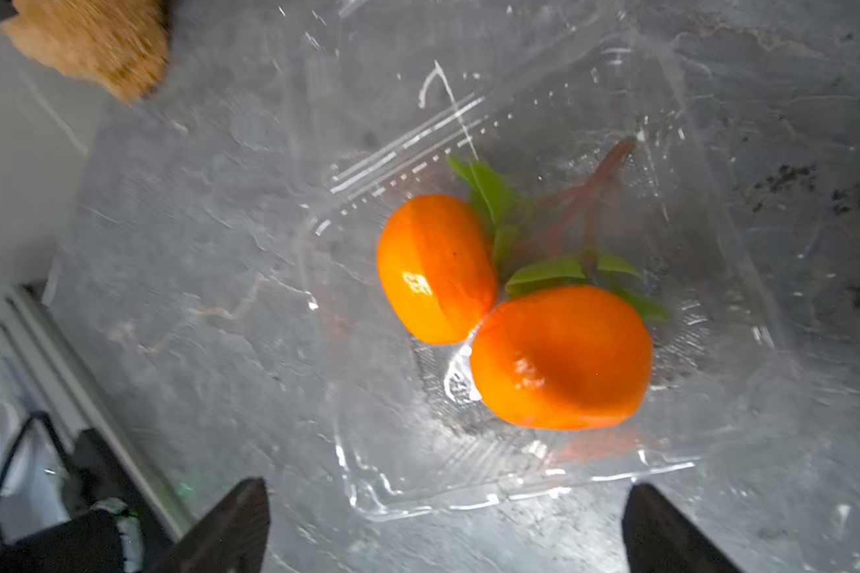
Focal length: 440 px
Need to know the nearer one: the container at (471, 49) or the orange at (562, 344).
The orange
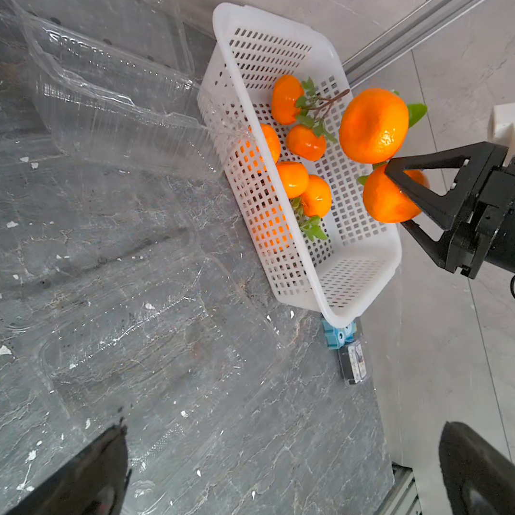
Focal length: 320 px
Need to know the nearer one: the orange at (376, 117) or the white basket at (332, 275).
The orange
